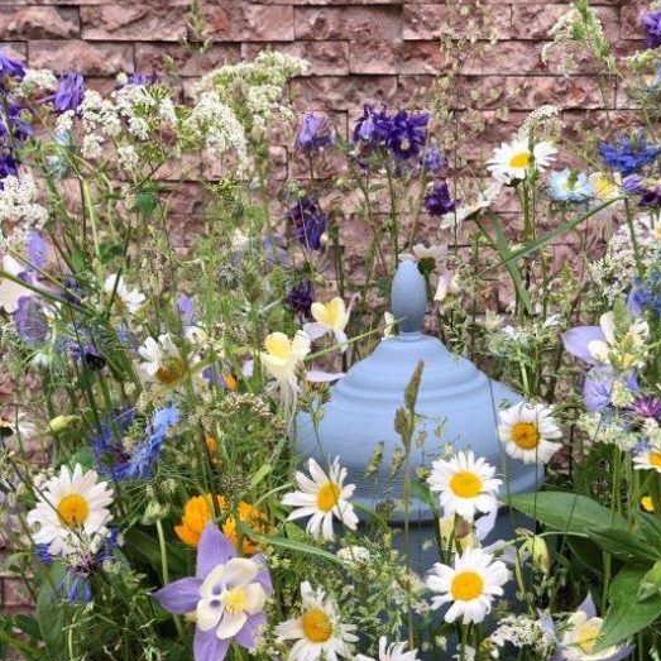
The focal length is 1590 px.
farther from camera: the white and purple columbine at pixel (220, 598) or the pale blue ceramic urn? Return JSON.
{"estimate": "pale blue ceramic urn"}

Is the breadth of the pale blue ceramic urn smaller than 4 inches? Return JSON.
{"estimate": false}

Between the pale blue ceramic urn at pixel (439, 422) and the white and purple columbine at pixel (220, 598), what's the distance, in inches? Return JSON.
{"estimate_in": 10.1}

